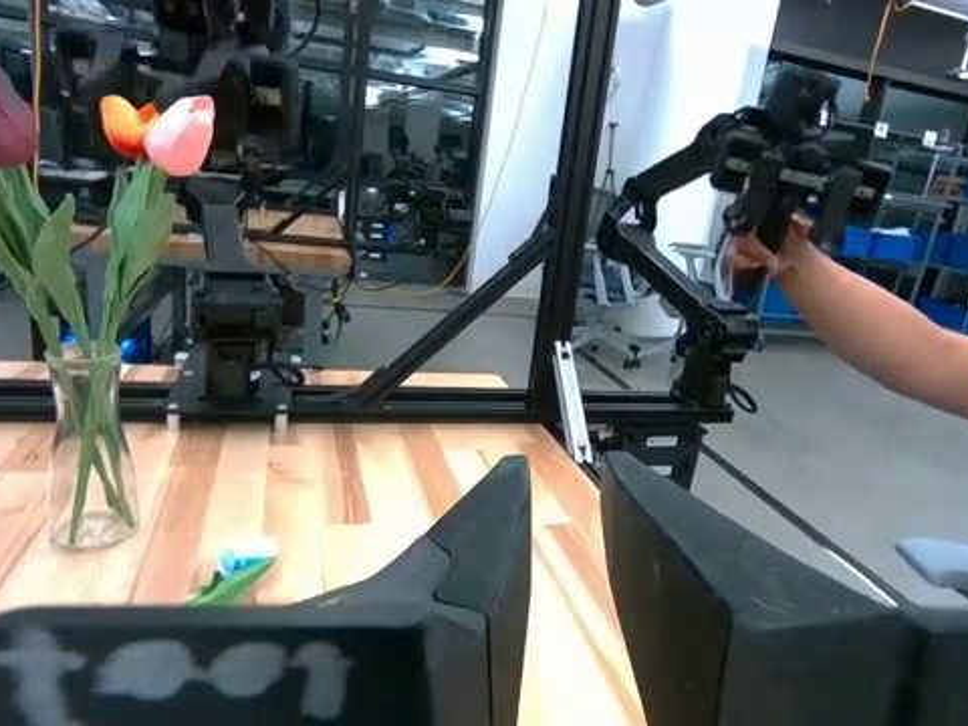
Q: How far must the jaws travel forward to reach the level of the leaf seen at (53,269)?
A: 11.0 inches
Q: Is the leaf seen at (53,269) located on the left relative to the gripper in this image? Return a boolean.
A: true
